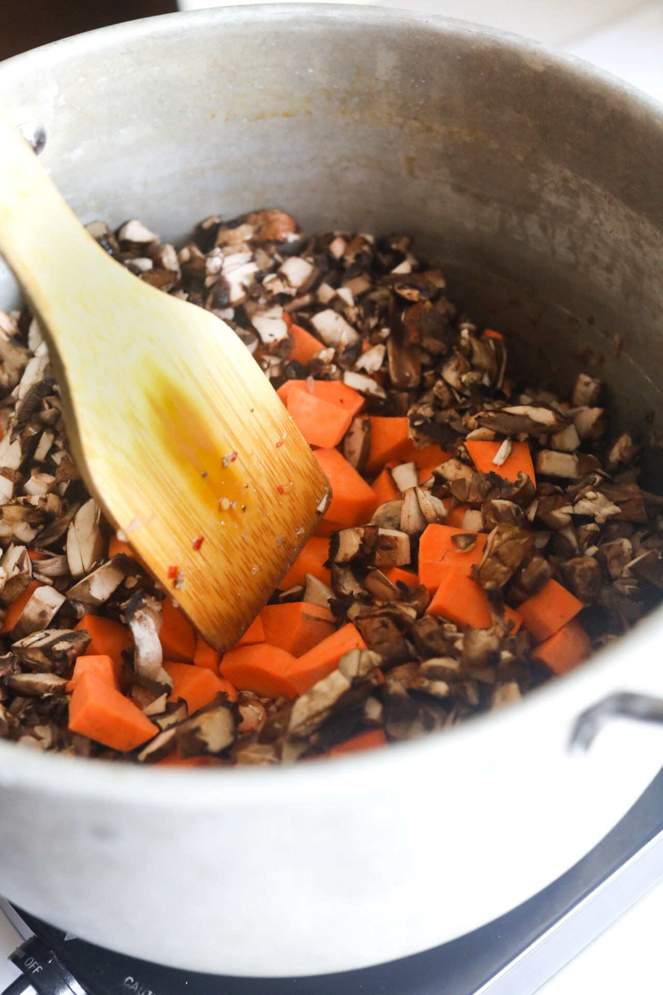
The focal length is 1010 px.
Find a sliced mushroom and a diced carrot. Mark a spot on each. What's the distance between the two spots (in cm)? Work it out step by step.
Sliced mushroom: at (147, 640), depth ≈ 27.9 cm
Diced carrot: at (465, 602), depth ≈ 27.0 cm
Difference in the image plane ≈ 8.7 cm
Depth difference = 27.9 − 27.0 = 0.9 cm
Straight-line distance = √(difference in the image plane² + depth difference²) = √(8.7² + 0.9²) = 8.7 cm
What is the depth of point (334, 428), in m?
0.33
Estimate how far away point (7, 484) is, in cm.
31.1
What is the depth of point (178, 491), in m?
0.28
